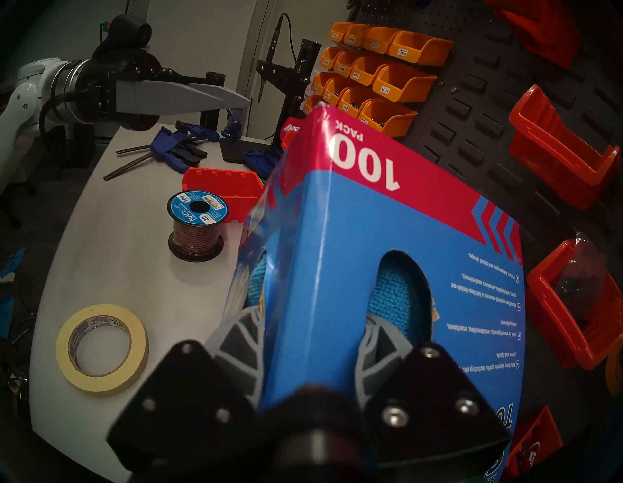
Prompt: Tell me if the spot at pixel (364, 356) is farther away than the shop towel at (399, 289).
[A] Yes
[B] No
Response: B

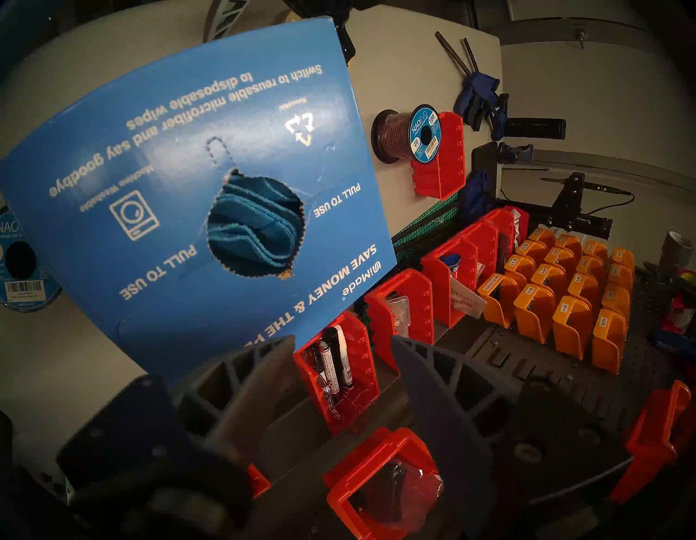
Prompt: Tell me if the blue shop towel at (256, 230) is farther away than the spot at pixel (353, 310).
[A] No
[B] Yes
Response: A

